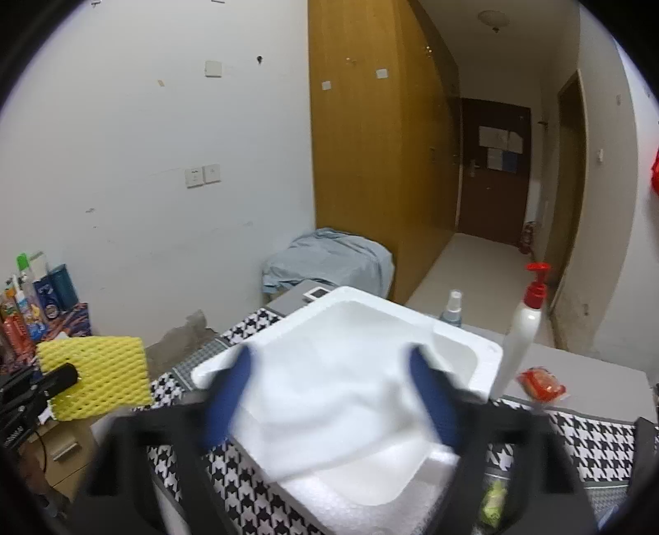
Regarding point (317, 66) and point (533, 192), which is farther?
point (533, 192)

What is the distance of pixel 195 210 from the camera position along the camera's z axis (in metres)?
0.972

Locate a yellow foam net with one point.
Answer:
(97, 376)

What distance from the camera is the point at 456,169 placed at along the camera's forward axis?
278.7 cm

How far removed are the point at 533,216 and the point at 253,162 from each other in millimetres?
3572

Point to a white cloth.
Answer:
(333,402)

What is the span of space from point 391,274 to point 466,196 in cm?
263.9

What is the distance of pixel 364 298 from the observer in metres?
0.247

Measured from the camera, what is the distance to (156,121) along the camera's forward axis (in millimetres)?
675

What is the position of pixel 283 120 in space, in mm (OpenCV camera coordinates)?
(-260, -902, 1202)

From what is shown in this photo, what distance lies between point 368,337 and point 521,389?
0.288 m

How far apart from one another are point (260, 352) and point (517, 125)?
154.93 inches

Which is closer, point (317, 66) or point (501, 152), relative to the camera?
point (317, 66)

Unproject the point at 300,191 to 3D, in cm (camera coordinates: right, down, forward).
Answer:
(-18.3, -55.0, 148.7)

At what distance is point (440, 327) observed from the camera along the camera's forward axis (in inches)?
7.77

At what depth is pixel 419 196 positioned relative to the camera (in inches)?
61.66

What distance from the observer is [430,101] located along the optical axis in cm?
142.4

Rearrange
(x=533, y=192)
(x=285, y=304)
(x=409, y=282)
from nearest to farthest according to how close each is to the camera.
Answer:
1. (x=285, y=304)
2. (x=409, y=282)
3. (x=533, y=192)

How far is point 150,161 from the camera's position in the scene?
0.723m
